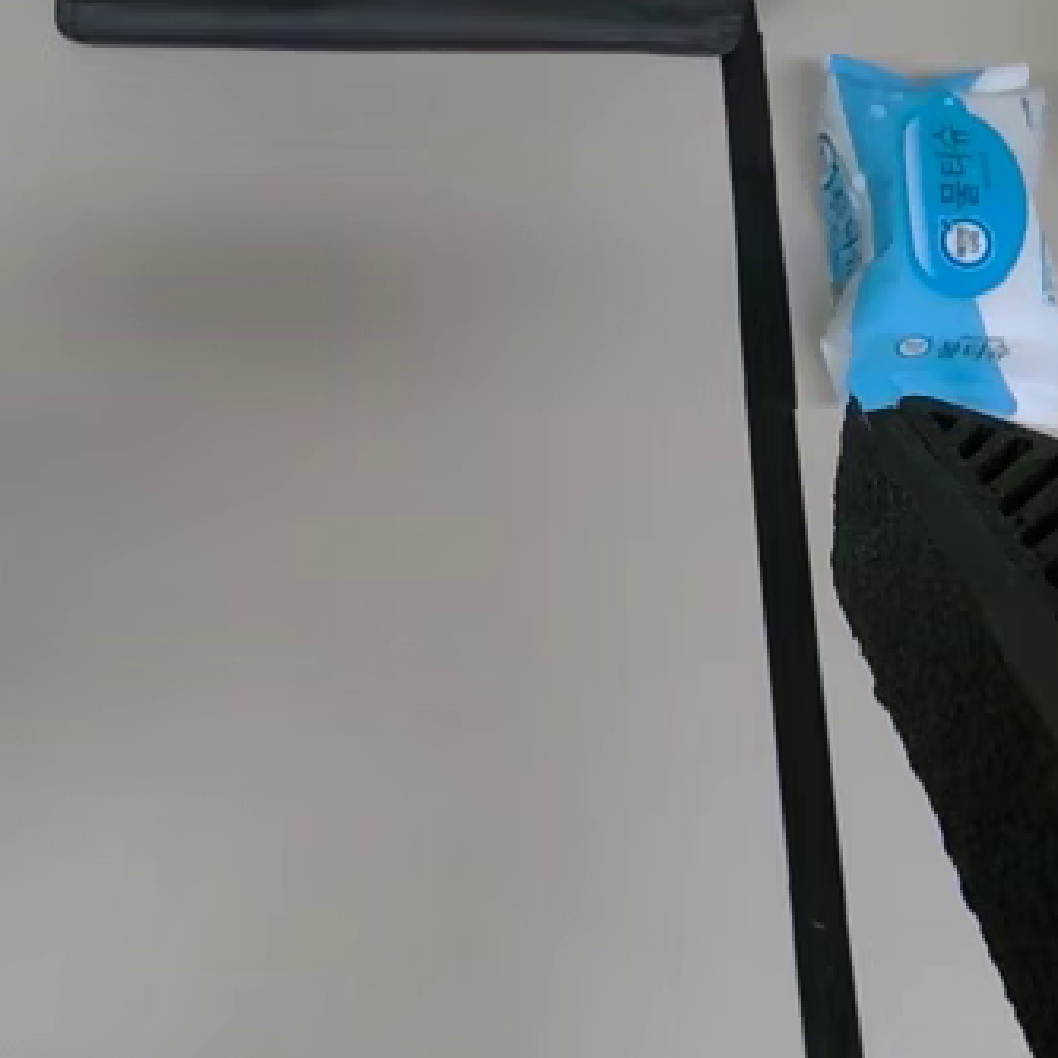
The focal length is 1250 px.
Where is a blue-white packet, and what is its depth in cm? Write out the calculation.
Location: (951, 308)
Edge pixels: (829, 244), (1045, 240)
Size in pixels = sqrt((1045 - 829)^2 + (244 - 240)^2) = 216 px
Real size ≈ 7.8 cm
Distance = focal length * real size / size in pixels = 1250 * 7.8 / 216 = 45.1 cm
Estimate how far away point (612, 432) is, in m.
0.47
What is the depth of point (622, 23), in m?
0.54
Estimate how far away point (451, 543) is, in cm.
44.7
